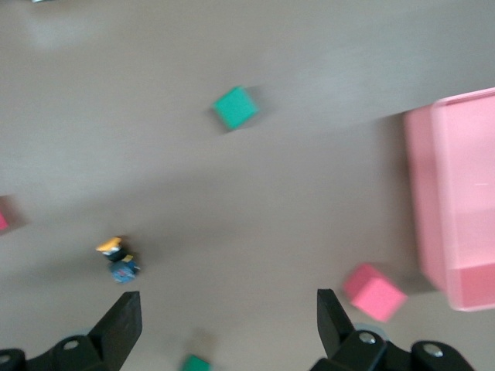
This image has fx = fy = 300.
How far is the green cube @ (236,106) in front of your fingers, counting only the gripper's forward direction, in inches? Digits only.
12.0

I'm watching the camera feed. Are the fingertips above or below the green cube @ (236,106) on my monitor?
below

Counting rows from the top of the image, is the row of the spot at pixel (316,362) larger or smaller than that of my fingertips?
larger

